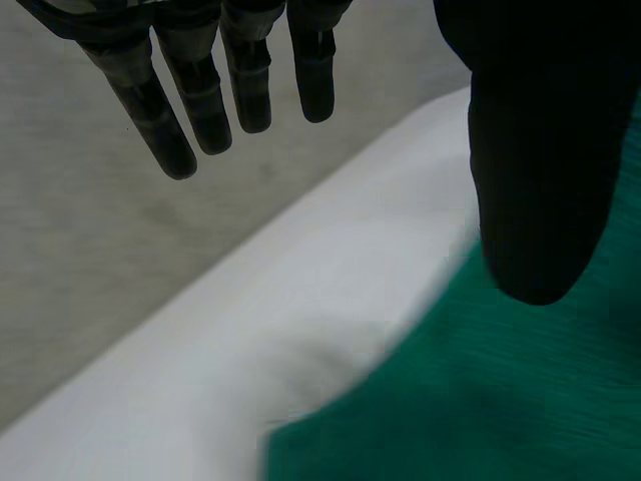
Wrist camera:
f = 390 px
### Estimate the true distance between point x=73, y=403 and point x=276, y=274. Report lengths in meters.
approx. 0.25 meters

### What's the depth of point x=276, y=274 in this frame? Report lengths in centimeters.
approx. 45 centimeters

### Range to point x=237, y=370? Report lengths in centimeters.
approx. 33 centimeters

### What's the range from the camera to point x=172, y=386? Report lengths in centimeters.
approx. 35 centimeters

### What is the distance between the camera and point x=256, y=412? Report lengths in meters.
approx. 0.28 meters

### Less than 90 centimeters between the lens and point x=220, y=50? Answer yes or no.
yes

